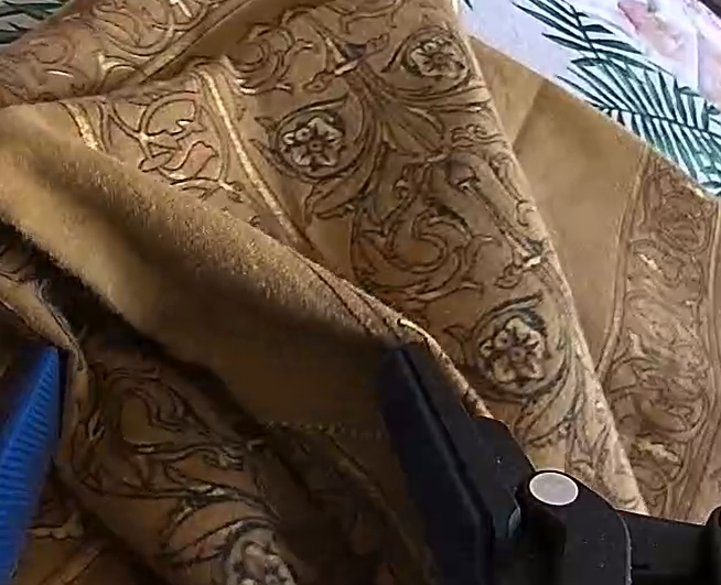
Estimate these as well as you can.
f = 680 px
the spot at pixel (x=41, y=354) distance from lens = 3.4 inches
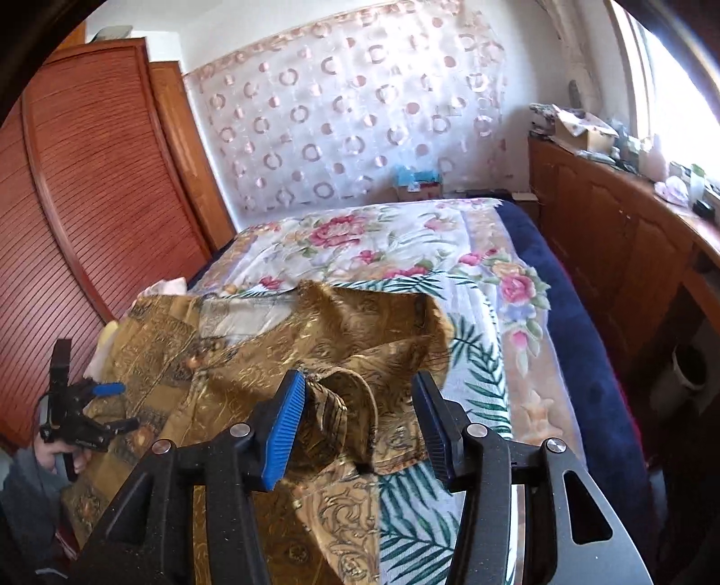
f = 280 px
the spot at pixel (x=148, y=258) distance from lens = 34.7 inches
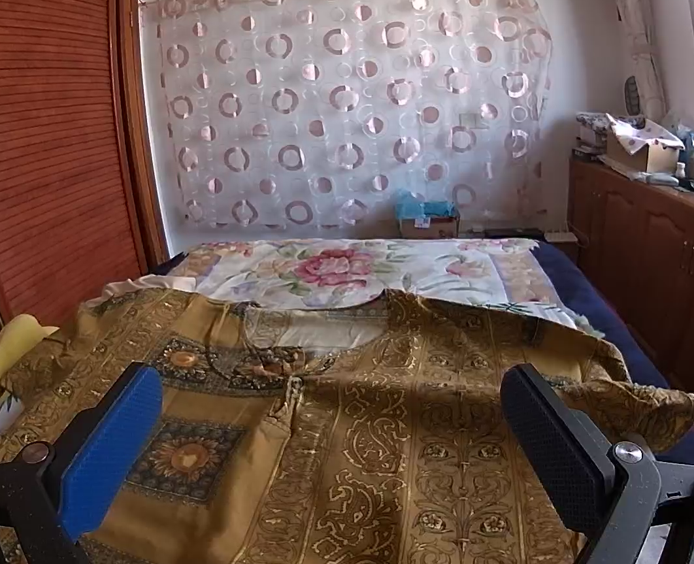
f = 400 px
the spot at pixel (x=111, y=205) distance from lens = 49.0 inches
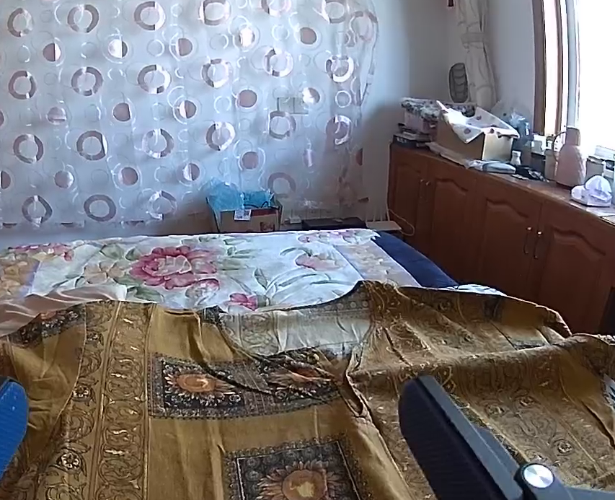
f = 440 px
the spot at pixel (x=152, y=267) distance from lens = 46.8 inches
